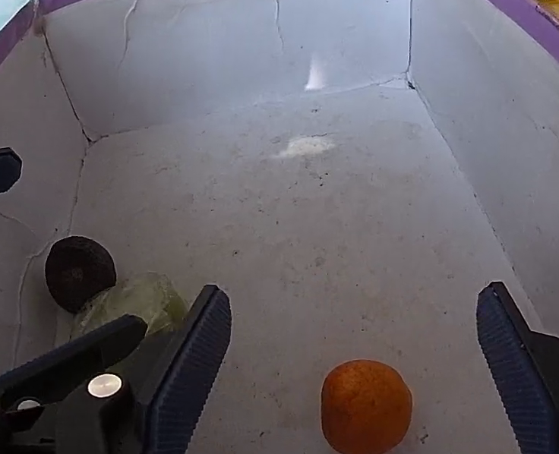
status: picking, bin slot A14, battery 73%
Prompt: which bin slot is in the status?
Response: The bin slot is A14.

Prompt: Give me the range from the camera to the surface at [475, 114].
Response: ~9.0 inches

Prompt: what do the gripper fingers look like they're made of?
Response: Black plastic or rubber

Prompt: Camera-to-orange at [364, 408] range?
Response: ~6.0 inches

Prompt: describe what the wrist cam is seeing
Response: Black gripper fingers reach into a pale, purple-edged box holding a round orange object, a dark round object and a translucent greenish item.

